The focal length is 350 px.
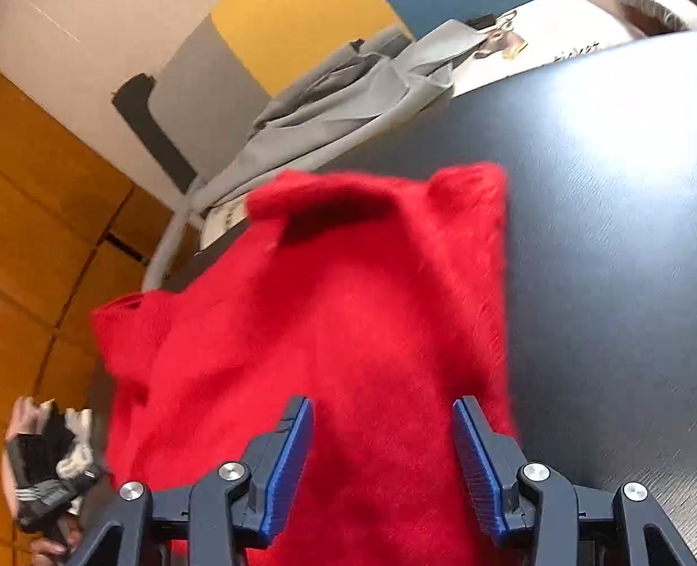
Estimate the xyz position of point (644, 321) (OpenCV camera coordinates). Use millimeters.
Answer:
(121, 13, 105)

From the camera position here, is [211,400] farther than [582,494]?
Yes

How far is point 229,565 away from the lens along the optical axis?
0.046 m

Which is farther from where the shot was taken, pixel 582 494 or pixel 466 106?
pixel 466 106

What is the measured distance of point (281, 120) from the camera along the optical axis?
72.3 cm

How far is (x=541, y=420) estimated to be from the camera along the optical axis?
11.6 cm

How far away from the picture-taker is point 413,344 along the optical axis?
0.148 m

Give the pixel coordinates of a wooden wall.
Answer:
(0, 226)

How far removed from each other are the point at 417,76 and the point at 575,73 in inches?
13.58

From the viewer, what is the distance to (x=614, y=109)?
16.7cm

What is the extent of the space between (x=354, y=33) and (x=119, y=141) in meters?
1.153

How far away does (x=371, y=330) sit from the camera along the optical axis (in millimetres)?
162

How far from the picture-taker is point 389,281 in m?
0.176

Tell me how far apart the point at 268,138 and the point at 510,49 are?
53.3cm

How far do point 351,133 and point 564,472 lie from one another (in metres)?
0.599

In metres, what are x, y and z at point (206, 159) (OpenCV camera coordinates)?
(-0.449, -0.392, 0.993)

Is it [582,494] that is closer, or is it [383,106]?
[582,494]

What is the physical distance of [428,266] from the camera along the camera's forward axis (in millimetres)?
162
